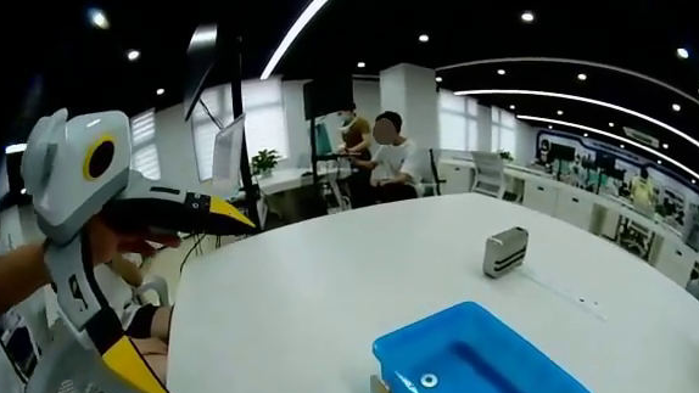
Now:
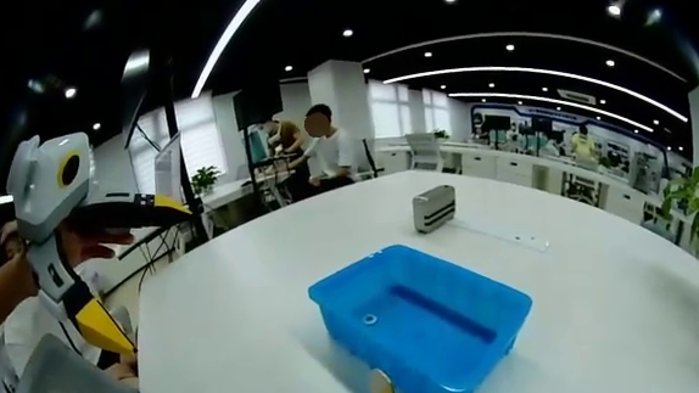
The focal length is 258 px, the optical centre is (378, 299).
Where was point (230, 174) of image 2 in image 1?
[292, 161]
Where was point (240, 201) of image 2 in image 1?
[298, 190]
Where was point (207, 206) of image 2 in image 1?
[264, 192]
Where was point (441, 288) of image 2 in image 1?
[508, 361]
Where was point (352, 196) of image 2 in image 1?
[415, 212]
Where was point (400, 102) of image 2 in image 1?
[468, 116]
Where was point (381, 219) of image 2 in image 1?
[447, 250]
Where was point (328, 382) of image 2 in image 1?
out of view
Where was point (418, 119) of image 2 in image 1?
[484, 136]
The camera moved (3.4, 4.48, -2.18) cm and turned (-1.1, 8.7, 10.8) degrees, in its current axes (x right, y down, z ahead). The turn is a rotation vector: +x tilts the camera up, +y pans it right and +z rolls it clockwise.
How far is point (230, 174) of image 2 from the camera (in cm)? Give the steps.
In image 1: (292, 161)
Lens distortion: too large to triangulate
Estimated depth ≈ 342.8 cm
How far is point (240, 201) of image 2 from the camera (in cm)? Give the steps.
In image 1: (298, 190)
Lens distortion: too large to triangulate
Estimated depth ≈ 228.3 cm
